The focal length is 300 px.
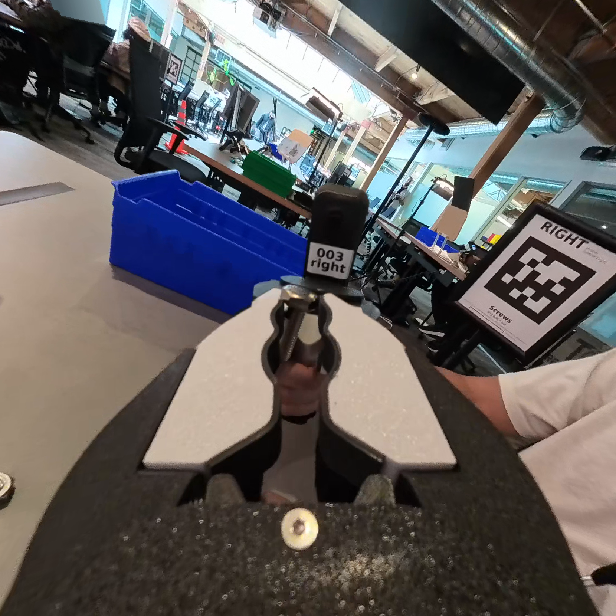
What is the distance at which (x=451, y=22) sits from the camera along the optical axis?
3345 millimetres

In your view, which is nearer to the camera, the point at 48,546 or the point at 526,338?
the point at 48,546

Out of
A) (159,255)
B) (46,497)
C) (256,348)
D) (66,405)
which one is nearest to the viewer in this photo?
(256,348)

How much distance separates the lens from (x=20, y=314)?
25.7 cm

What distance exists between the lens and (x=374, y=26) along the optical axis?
136.88 inches

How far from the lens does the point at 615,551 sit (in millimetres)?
301

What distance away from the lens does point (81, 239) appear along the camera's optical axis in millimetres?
392

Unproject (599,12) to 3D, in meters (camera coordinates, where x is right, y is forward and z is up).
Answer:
(2.715, 2.956, 2.744)

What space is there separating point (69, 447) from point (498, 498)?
0.245 metres

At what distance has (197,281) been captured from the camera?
393mm

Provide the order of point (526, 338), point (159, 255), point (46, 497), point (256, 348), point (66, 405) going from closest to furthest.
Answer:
point (256, 348) < point (46, 497) < point (66, 405) < point (159, 255) < point (526, 338)

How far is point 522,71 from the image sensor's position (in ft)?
10.409

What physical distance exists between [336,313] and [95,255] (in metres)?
0.396

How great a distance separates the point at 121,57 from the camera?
10.649 ft

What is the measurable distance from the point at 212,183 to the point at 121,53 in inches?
81.57

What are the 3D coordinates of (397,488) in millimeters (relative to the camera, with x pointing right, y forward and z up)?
(19, 61, -38)

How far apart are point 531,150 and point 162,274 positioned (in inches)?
235.15

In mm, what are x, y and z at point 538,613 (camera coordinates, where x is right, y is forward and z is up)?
(31, 39, -42)

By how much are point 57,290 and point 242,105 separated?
9.713ft

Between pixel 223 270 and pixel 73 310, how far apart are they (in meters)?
0.162

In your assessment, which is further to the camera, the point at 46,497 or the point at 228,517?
the point at 46,497

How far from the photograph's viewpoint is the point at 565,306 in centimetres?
68.2

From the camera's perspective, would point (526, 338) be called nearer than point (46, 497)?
No
